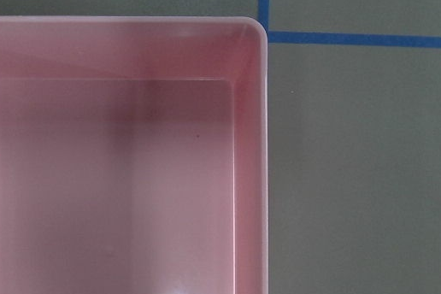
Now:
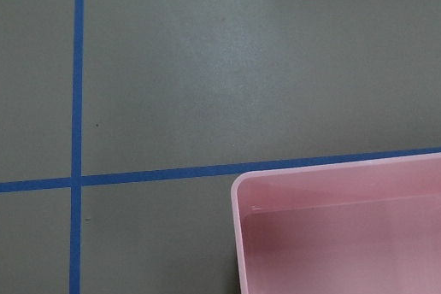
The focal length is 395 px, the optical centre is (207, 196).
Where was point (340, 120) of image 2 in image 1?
out of view
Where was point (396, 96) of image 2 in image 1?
out of view
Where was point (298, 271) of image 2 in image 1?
[32, 144]
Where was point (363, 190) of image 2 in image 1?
[86, 62]
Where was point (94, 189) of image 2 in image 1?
out of view
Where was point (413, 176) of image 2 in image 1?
[120, 49]
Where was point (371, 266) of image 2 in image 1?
[106, 145]
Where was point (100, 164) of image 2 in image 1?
out of view
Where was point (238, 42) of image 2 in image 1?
out of view
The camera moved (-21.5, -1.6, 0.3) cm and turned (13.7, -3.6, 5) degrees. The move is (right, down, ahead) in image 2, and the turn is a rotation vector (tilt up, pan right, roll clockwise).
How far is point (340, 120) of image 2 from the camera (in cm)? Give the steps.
In image 1: out of view, so can't triangulate
Depth by eye ≈ 39.0 cm
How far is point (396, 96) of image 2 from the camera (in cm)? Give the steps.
In image 1: out of view, so can't triangulate
Depth by eye ≈ 39.3 cm
